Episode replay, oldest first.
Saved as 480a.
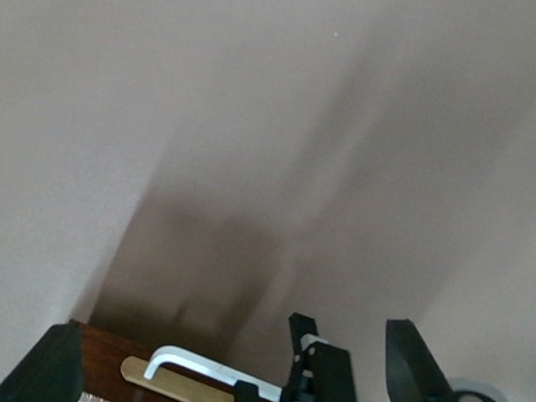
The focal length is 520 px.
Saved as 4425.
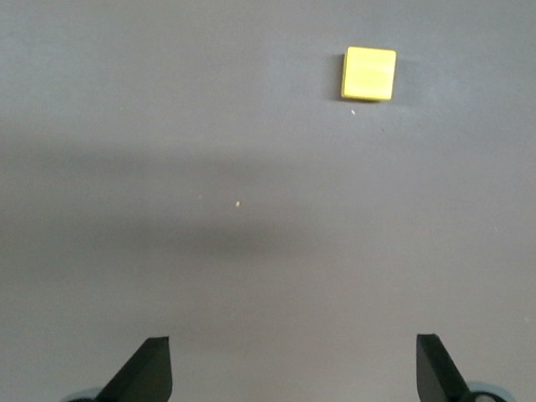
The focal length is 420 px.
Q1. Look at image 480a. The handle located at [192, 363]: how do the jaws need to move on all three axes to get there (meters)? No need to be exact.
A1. left: 0.05, then down: 0.16, then forward: 0.26

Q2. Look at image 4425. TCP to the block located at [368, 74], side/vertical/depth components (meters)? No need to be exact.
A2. right: 0.06, then up: 0.15, then forward: 0.29

